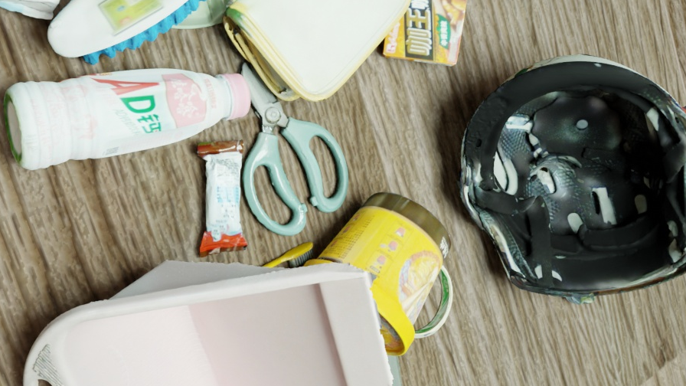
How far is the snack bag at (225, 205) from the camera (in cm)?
63.3
